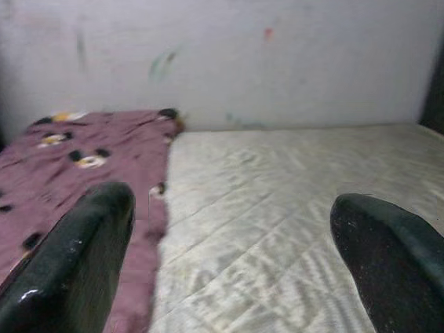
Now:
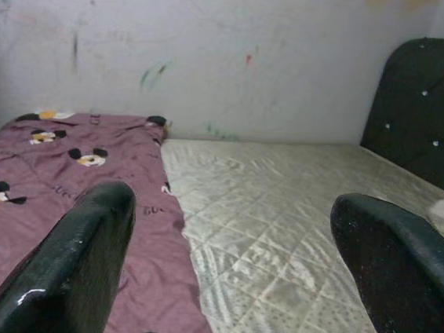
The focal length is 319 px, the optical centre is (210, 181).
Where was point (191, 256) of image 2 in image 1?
[159, 273]
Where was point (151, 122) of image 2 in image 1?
[163, 115]
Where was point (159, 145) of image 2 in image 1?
[171, 140]
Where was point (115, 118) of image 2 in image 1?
[127, 115]
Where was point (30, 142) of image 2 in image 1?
[38, 146]
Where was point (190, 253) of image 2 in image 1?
[158, 269]
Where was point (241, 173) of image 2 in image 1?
[253, 167]
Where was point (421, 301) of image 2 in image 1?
on the gripper
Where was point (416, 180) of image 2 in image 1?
out of view
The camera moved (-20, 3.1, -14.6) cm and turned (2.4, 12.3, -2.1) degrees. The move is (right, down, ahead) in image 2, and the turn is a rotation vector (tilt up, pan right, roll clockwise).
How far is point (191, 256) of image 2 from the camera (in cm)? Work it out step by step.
In image 1: (159, 273)
Lens distortion: small
Corrected for the turn = (159, 273) rotated by (-2.4, -12.3, 2.1) degrees = (80, 291)
Disparity in x = 80 - 191 = -111 px
Pixels from centre = 80 - 210 = -130 px
Depth = (focal length * move right - pixels from centre * move ahead) / disparity = (319 * (-20) - (-130) * (-14.6)) / (-111) = (-6380 - 1898) / (-111) = -8278 / (-111) = 74.6 cm
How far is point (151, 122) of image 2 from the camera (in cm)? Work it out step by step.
In image 1: (163, 115)
Lens distortion: small
Corrected for the turn = (163, 115) rotated by (-2.4, -12.3, 2.1) degrees = (93, 123)
Disparity in x = 93 - 151 = -58 px
Pixels from centre = 93 - 210 = -117 px
Depth = (focal length * move right - pixels from centre * move ahead) / disparity = (319 * (-20) - (-117) * (-14.6)) / (-58) = (-6380 - 1708.2) / (-58) = -8088.2 / (-58) = 139.5 cm
